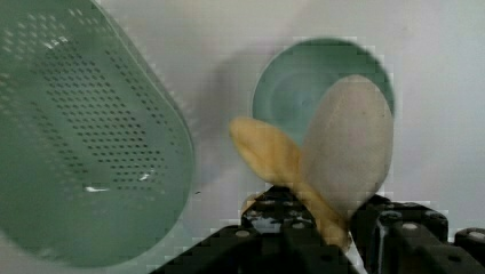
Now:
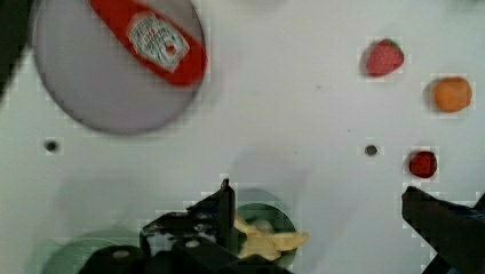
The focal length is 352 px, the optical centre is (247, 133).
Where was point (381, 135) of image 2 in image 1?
out of view
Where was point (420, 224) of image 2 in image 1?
on the gripper
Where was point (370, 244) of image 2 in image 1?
out of view
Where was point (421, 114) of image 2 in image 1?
out of view
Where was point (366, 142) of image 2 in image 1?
out of view
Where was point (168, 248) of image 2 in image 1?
on the gripper
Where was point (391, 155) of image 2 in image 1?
out of view
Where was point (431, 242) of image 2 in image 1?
on the gripper
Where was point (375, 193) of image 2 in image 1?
out of view
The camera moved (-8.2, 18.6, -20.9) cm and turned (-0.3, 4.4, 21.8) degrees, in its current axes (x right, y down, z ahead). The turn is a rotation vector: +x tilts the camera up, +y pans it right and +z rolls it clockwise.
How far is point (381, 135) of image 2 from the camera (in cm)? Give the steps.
Same point in image 1: out of view, so can't triangulate
Estimated depth ≈ 54.3 cm
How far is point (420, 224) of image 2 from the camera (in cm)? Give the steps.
Same point in image 1: it moves with the camera, so can't triangulate
Estimated depth ≈ 15.0 cm
